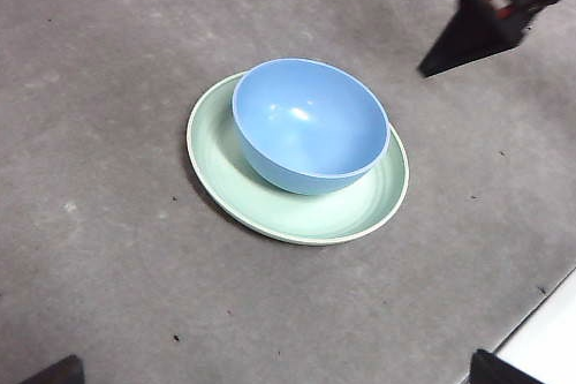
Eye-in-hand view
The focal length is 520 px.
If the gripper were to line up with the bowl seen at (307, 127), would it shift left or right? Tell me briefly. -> Right.
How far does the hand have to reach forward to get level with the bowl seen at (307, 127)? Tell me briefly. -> 39.6 cm more.
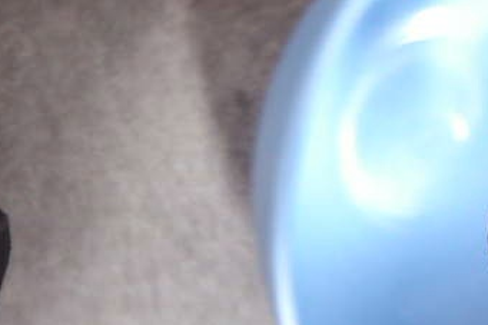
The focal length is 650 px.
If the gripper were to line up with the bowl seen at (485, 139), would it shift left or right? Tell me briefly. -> Right.
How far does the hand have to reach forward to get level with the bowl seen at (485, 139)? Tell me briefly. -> 4.9 cm more.
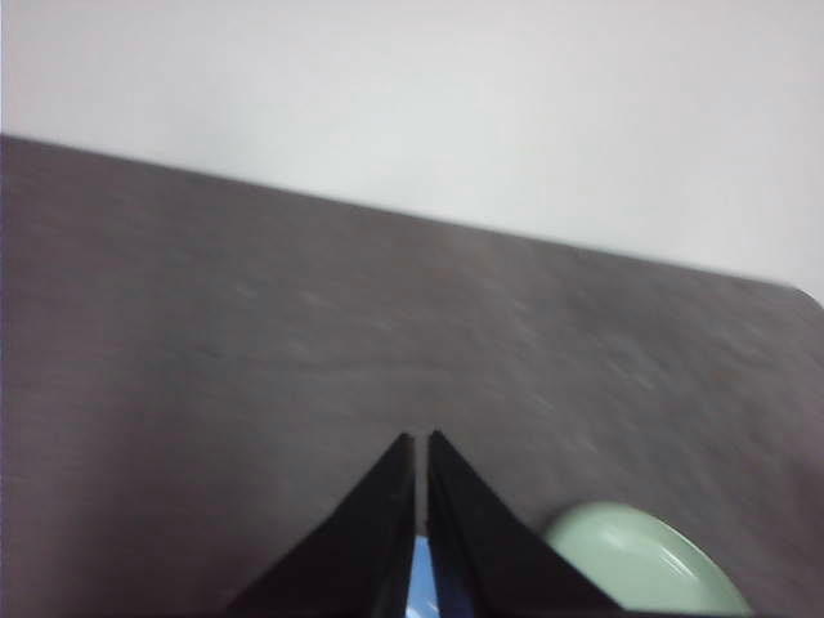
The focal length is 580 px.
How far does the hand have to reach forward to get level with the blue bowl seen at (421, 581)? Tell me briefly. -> 21.4 cm more.
